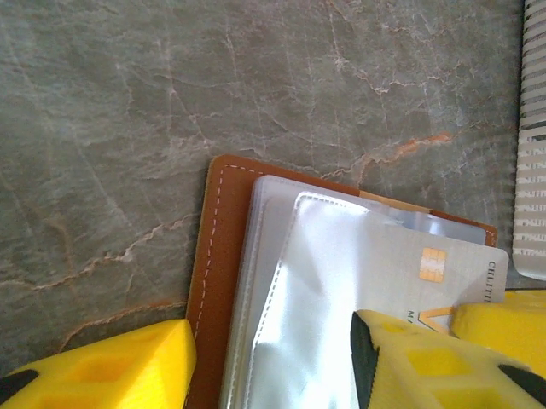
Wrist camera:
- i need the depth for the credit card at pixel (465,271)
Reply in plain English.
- 11.4 cm.
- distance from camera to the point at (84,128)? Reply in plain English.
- About 8.2 cm from the camera.
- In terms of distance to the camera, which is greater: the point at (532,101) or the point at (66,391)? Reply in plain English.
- That's the point at (532,101).
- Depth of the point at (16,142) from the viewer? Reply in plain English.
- I'd estimate 7.4 cm.
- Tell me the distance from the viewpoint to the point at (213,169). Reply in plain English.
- About 9.8 cm from the camera.
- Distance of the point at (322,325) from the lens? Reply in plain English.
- The point at (322,325) sits about 10.3 cm away.
